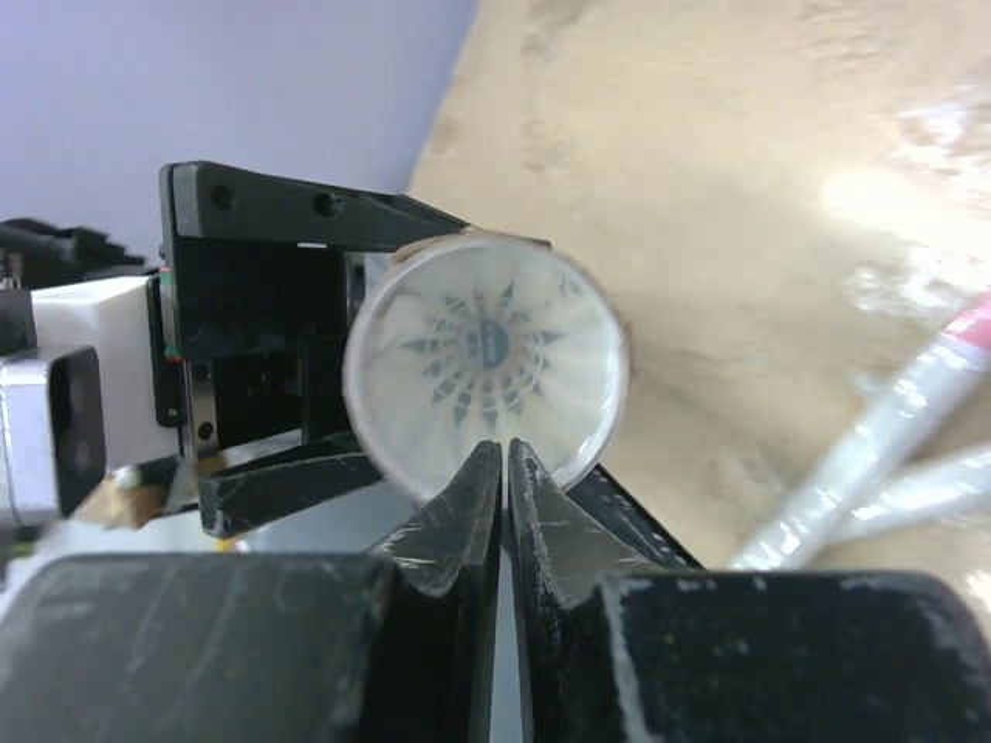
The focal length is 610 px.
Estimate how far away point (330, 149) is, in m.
0.678
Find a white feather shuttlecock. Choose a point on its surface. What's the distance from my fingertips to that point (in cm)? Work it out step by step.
Where the fingertips would meet: at (502, 454), depth ≈ 14.9 cm
White feather shuttlecock: at (486, 339), depth ≈ 17.2 cm
Ahead = object depth - fingertip depth = 17.2 - 14.9 = 2.3 cm
Right of the fingertips ≈ -0.4 cm
Down from the fingertips ≈ -2.9 cm
Total distance = √(ahead² + right² + down²) = √(2.3² + (-0.4)² + (-2.9)²) = 3.7 cm
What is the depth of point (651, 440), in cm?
40.8
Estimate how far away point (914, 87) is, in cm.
30.8
